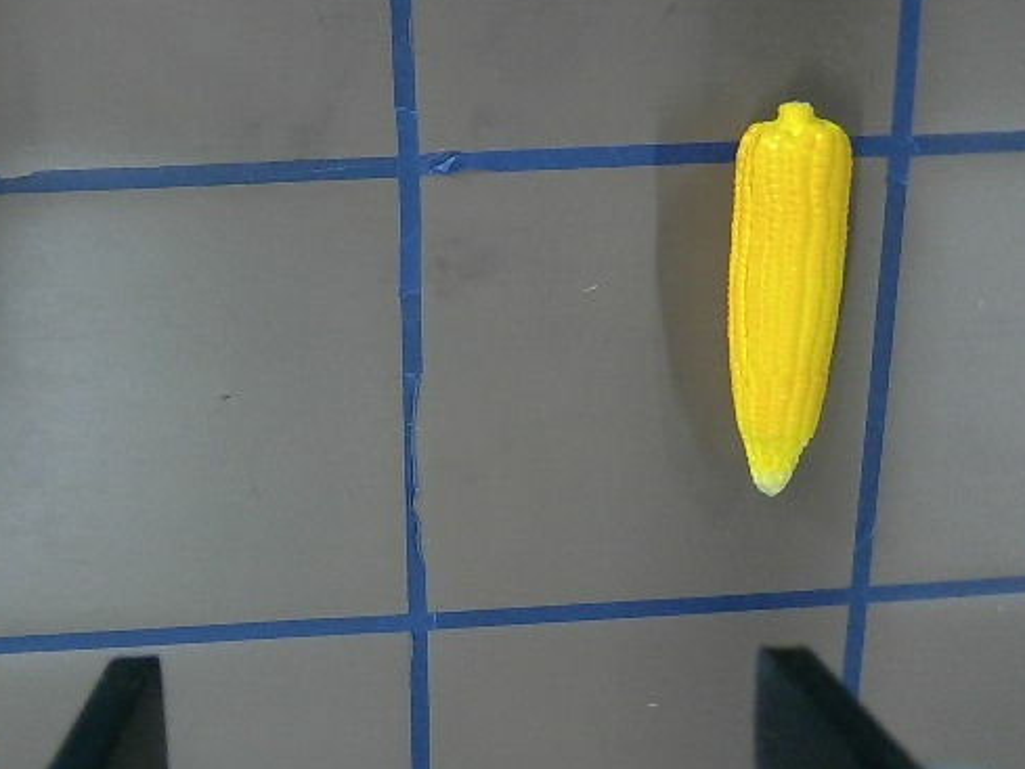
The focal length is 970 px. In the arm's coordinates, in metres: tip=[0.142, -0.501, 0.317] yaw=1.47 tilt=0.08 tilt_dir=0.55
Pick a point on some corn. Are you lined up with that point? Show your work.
Corn: at (793, 162)
Going straight down, the gripper lands at: (378, 332)
Gap right in the image ≈ 0.180 m
Gap up in the image ≈ 0.079 m
Image right, in the arm's axes = (cos(yaw), sin(yaw)) = (cos(1.47), sin(1.47)) = (0.101, 0.995)
Image up, in the arm's axes = (-sin(yaw), cos(yaw)) = (-0.995, 0.101)
Move = gap right * image right + gap up * image up = 0.180 * (0.101, 0.995) + 0.079 * (-0.995, 0.101) = (-0.060, 0.187) m
Target = tip + move = (0.142, -0.501) + (-0.060, 0.187) = (0.082, -0.314) m
Distance to move = sqrt((-0.060)^2 + 0.187^2) = 0.196 m
Lined up (within 0.02 m)? 0.196 >= 0.02, so no
